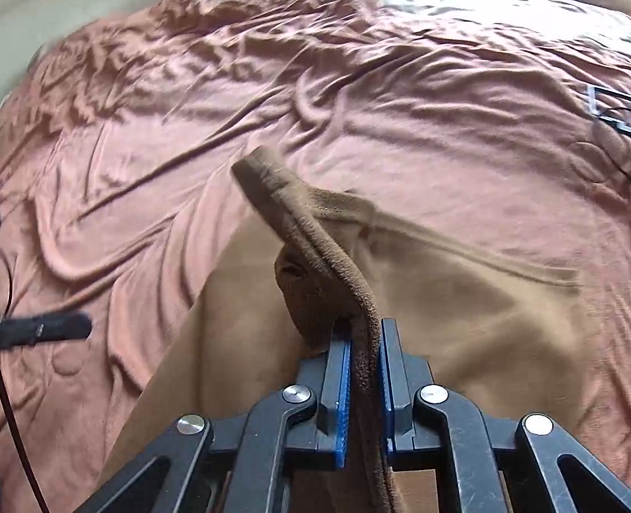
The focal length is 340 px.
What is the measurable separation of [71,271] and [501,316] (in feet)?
1.24

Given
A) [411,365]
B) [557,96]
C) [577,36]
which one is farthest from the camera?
[577,36]

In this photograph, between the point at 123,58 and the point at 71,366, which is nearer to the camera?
the point at 71,366

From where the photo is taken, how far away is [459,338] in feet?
0.61

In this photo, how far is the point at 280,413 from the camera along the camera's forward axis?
0.250 feet

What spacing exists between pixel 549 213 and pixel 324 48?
15.19 inches

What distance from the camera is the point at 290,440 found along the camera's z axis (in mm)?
71

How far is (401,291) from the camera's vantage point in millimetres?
219

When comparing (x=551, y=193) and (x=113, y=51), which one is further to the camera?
(x=113, y=51)

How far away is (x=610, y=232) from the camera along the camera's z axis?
23.3 cm

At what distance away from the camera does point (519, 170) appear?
0.29 metres

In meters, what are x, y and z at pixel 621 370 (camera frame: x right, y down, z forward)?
(0.198, 0.079, 0.160)

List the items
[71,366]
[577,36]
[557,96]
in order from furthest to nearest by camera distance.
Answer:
[577,36] > [557,96] > [71,366]

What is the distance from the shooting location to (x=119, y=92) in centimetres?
58.7

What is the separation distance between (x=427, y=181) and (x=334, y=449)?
0.925 ft

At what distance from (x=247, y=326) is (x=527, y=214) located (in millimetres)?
242

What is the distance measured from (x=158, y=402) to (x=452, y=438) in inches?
6.66

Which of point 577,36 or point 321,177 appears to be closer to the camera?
point 321,177

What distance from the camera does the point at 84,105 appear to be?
602 mm

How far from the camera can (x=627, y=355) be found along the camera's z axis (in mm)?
166

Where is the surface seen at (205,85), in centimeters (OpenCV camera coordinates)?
(-18.8, -27.4, 51.3)

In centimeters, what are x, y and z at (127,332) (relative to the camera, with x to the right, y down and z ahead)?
(-14.9, 5.9, 24.6)

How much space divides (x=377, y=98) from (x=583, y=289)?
315 mm
